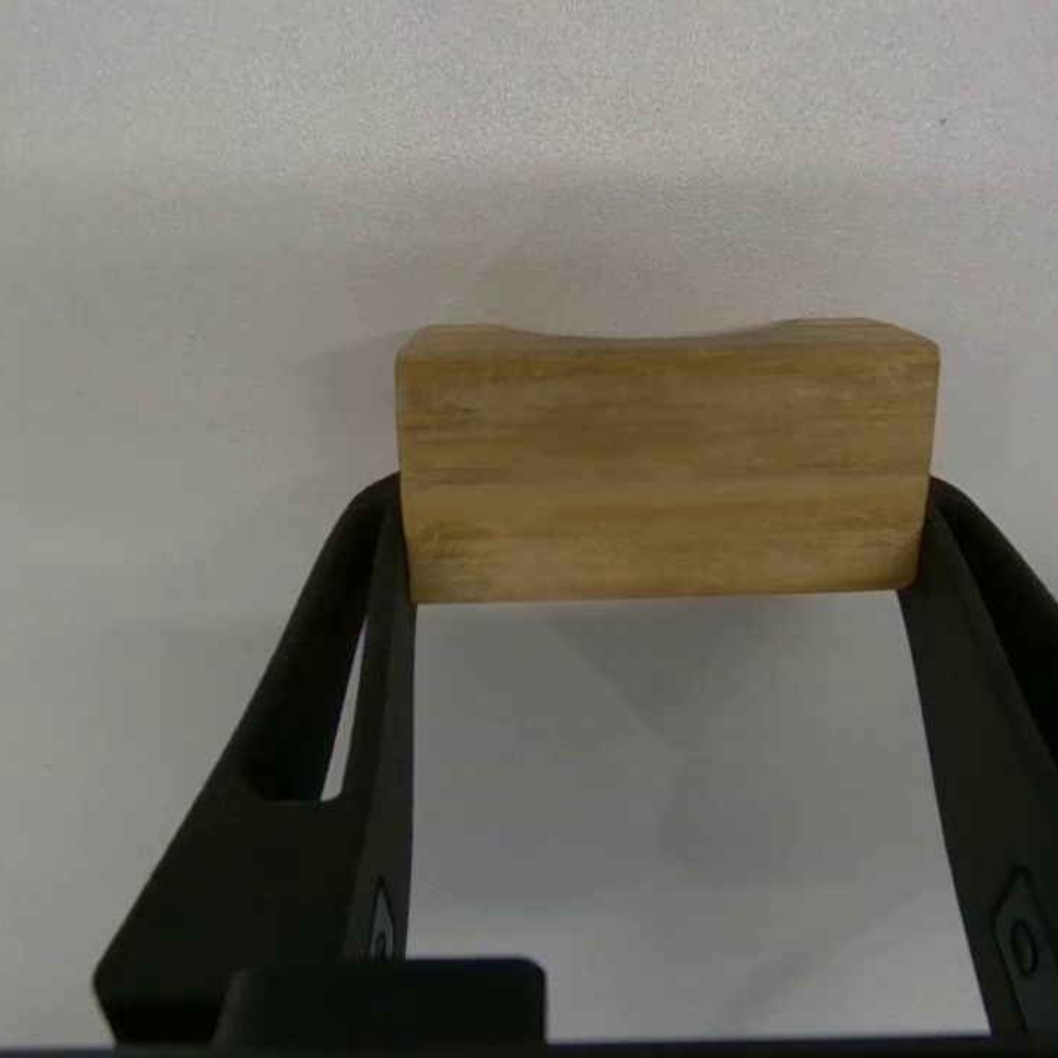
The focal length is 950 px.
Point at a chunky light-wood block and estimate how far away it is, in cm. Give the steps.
Location: (657, 465)
Opposite edges: (400, 465), (929, 455)
Size in the image = √((929 - 400)² + (465 - 455)²) = 529 px
Actual size ≈ 6.2 cm
Depth = focal length · actual size / size in the image = 950 · 6.2 / 529 = 11.1 cm
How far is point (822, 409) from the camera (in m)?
0.109
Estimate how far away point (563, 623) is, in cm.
13.8
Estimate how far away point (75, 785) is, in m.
0.141
